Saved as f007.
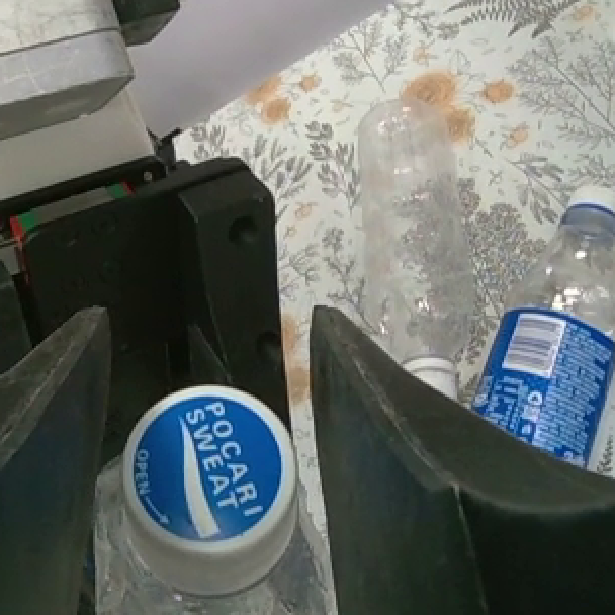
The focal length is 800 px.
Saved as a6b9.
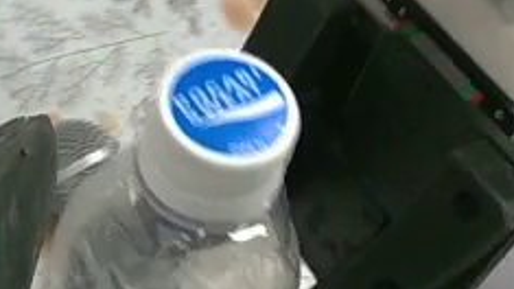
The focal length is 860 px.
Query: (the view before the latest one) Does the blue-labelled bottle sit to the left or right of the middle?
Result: right
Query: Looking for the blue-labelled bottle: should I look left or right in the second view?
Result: left
